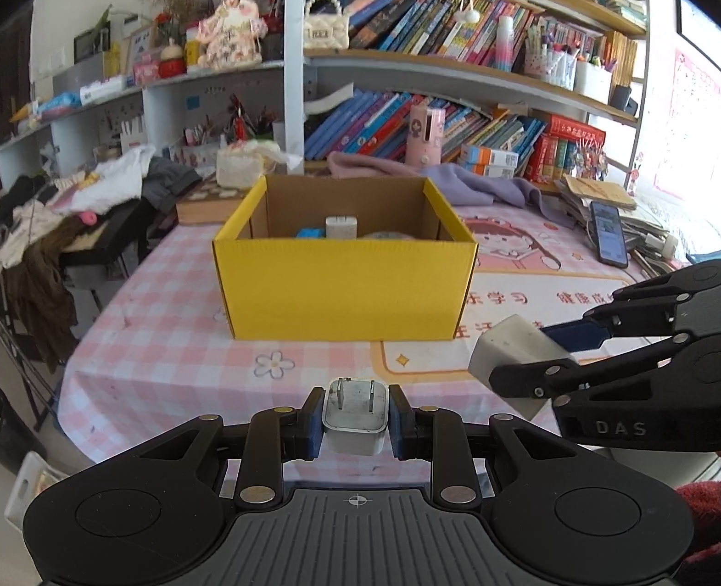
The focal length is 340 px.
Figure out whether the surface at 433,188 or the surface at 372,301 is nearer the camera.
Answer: The surface at 372,301.
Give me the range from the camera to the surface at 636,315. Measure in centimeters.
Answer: Approximately 13.4 centimeters.
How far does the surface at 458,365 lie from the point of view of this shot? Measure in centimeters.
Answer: Approximately 32.9 centimeters.
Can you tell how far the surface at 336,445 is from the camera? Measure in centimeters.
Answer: Approximately 12.3 centimeters.
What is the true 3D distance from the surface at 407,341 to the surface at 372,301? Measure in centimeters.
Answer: Approximately 6.7 centimeters.
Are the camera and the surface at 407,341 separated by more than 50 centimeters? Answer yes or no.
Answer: No.
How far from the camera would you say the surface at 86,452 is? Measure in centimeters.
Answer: Approximately 32.6 centimeters.
